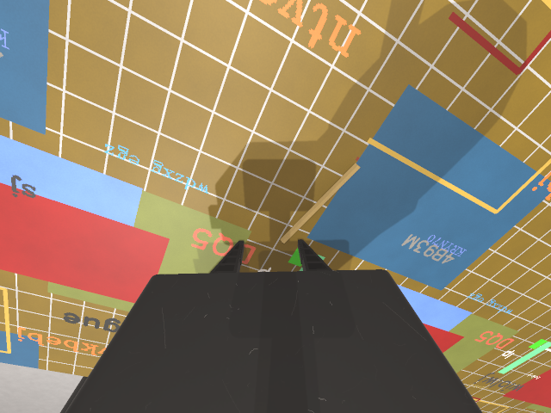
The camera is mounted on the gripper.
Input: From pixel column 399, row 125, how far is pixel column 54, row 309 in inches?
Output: Roughly 12.1 in.
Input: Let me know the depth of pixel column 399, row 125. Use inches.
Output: Depth: 5.2 in.
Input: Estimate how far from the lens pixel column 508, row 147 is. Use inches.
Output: 5.6 in.
